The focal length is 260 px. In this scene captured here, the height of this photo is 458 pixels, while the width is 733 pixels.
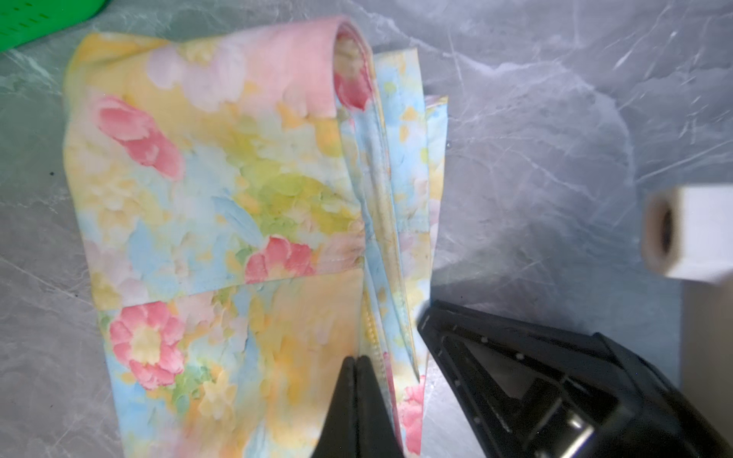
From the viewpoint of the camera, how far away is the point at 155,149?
0.374 ft

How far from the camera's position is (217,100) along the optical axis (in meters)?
0.103

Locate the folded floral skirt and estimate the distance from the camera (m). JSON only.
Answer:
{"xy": [223, 197], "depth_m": 0.119}

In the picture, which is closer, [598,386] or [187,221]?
[598,386]

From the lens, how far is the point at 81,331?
179 mm

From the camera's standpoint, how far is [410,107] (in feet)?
0.438

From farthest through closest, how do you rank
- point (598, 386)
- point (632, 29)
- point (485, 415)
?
point (632, 29) → point (485, 415) → point (598, 386)

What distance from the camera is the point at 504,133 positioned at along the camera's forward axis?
0.151 metres

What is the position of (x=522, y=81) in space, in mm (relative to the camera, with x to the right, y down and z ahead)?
(97, -78, 150)

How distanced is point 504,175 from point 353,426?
0.145 m

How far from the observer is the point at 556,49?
14.8cm

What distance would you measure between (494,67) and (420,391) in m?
0.181

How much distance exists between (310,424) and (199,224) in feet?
0.327

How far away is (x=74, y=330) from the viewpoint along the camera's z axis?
17.9 centimetres

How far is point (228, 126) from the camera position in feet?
0.352

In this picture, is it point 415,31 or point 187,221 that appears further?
point 415,31

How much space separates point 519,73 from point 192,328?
222mm

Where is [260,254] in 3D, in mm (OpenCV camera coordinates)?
(-47, 14, 123)
